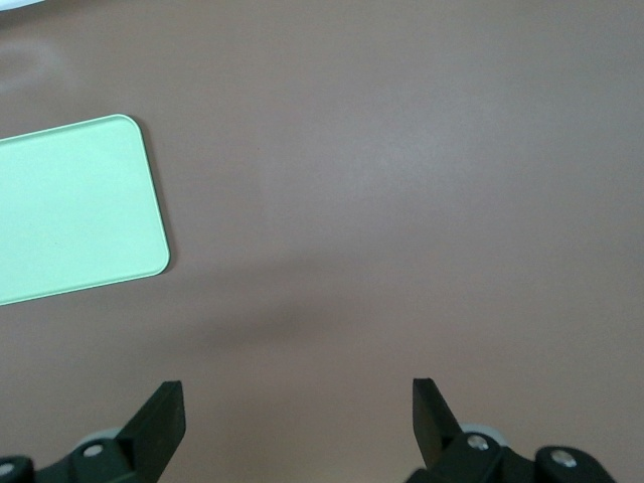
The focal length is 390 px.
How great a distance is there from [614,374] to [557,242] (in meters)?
0.245

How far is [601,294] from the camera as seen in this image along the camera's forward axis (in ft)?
2.050

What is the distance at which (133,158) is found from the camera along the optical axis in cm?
63.0

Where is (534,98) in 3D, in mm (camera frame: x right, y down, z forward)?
(325, -224, 596)

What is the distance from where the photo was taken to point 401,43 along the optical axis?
23.47 inches

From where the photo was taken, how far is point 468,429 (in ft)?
2.158

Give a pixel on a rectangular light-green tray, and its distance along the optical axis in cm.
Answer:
[71,212], 64.3 cm

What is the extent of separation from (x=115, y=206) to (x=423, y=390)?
64.0 cm

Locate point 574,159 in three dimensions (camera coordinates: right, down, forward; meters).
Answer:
(0.390, -0.131, 0.603)

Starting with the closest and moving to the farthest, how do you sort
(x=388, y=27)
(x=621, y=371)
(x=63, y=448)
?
(x=388, y=27), (x=621, y=371), (x=63, y=448)

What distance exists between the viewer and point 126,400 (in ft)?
2.237

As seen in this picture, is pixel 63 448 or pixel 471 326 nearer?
pixel 471 326

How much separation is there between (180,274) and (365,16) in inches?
19.94

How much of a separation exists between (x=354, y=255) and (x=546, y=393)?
40.0 cm

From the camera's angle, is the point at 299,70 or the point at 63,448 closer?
the point at 299,70

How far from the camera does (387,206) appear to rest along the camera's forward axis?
0.624 metres

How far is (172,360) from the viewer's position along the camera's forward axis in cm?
67.0

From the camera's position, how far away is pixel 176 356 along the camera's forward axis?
2.193 ft
